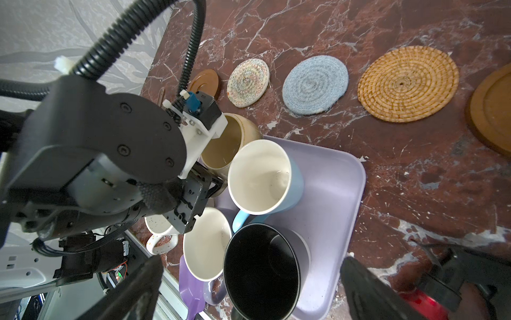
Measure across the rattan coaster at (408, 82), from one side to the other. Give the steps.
Physical size ≈ 10.5 cm
Edge pixels: (397, 49), (418, 119)
Apparent size = √((418 − 397)² + (119 − 49)²) = 73 px
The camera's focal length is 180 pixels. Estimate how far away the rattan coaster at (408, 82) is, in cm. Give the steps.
Depth = focal length × physical size / apparent size = 180 × 10.5 / 73 = 25.9 cm
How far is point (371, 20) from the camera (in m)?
0.29
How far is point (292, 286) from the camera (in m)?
0.24
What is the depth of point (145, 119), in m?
0.12
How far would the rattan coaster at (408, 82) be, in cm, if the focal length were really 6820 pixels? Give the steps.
Depth = focal length × physical size / apparent size = 6820 × 10.5 / 73 = 981.0 cm
